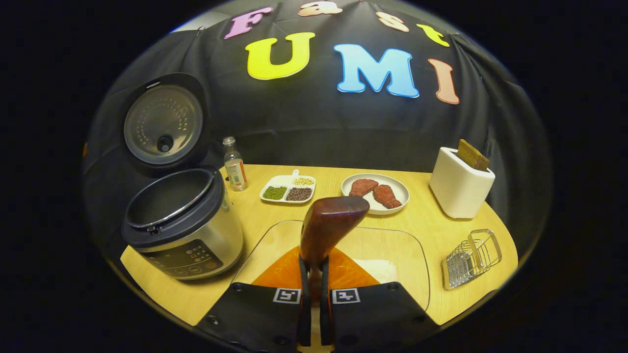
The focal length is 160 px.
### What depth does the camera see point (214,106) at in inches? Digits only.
25

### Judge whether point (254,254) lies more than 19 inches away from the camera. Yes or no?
no

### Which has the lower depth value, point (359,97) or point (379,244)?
point (379,244)

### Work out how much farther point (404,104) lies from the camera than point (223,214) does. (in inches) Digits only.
14

